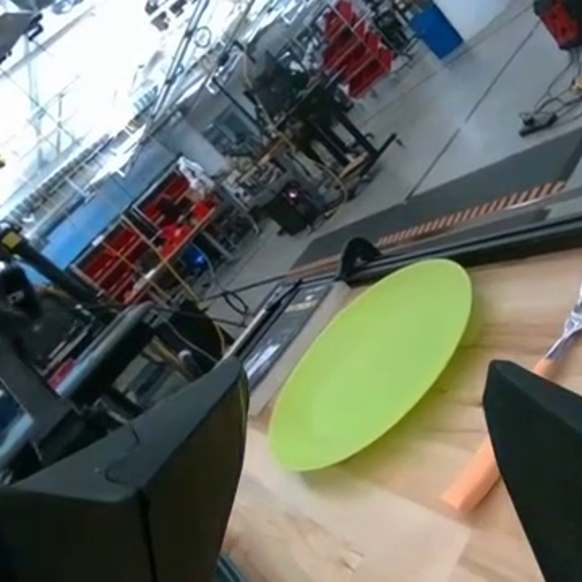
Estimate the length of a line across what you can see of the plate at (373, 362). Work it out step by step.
Real span ≈ 24.4 cm
Edge pixels: (285, 465), (457, 265)
Span in pixels = √((457 − 285)² + (465 − 265)²) = 264 px
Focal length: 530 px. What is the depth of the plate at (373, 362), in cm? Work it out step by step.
Depth = focal length × real span ÷ span in pixels = 530 × 24.4 ÷ 264 = 49.0 cm
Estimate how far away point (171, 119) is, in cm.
489.9
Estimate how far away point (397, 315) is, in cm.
55.4
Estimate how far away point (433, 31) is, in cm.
524.3
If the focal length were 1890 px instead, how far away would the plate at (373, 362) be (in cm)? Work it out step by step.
Depth = focal length × real span ÷ span in pixels = 1890 × 24.4 ÷ 264 = 174.7 cm
